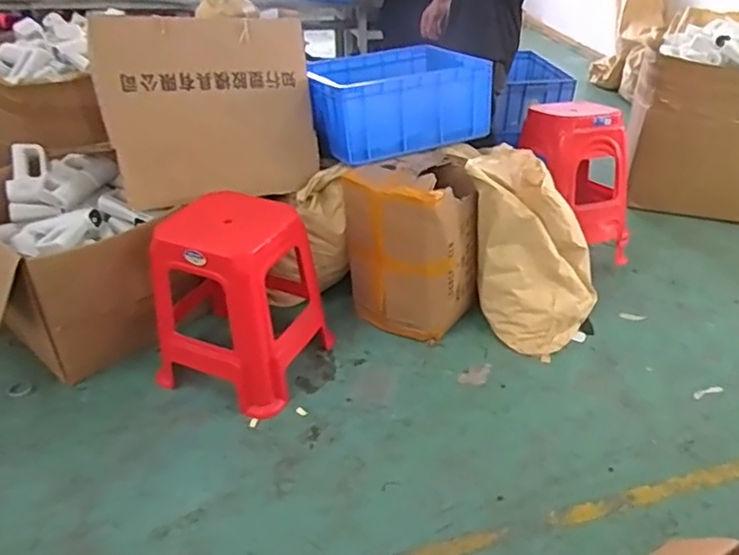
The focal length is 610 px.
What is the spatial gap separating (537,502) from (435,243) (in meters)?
0.727

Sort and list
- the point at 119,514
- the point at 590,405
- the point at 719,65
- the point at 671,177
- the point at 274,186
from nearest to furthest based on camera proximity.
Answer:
the point at 119,514, the point at 590,405, the point at 274,186, the point at 719,65, the point at 671,177

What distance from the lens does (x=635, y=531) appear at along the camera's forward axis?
132.2cm

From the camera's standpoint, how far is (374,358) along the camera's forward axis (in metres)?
1.858

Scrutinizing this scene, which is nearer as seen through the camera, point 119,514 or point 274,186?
point 119,514

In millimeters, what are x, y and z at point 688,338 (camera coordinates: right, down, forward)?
(1012, 193, 1833)

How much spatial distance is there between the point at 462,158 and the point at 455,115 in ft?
0.450

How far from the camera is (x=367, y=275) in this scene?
182.3cm

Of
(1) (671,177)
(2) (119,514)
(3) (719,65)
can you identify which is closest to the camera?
(2) (119,514)

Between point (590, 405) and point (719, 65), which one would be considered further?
point (719, 65)

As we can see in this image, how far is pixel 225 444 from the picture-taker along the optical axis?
1646 mm

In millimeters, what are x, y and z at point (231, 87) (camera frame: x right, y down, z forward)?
(-369, -518, 1718)

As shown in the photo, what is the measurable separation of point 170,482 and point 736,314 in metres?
1.819

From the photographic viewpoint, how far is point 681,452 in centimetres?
150.8

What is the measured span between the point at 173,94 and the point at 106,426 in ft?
2.968

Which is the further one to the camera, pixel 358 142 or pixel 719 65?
pixel 719 65

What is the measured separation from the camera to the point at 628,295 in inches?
80.56

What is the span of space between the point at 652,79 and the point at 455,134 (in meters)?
0.990

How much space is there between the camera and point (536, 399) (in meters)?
1.690

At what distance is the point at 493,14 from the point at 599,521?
152.7cm

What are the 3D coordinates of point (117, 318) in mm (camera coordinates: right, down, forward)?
(-691, 114, 1782)

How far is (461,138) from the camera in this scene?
1.908m

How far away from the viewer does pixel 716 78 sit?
215.3 cm
